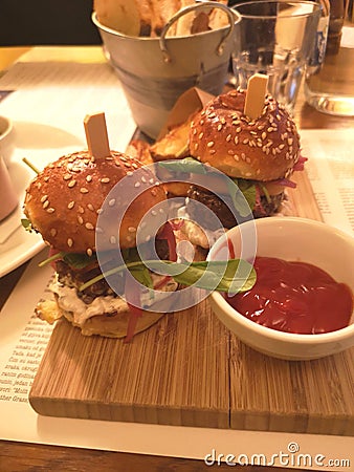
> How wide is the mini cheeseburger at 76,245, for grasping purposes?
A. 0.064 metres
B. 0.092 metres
A. 0.064 metres
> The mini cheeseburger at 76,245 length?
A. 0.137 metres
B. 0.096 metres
B. 0.096 metres
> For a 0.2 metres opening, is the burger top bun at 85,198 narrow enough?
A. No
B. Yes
B. Yes
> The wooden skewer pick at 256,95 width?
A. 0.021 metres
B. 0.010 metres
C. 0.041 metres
B. 0.010 metres
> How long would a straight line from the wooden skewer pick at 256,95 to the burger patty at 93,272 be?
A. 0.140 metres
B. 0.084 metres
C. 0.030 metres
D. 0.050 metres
A. 0.140 metres
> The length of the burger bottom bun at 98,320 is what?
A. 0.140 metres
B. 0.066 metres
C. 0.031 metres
B. 0.066 metres
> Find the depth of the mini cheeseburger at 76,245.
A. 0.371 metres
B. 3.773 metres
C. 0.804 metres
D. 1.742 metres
A. 0.371 metres
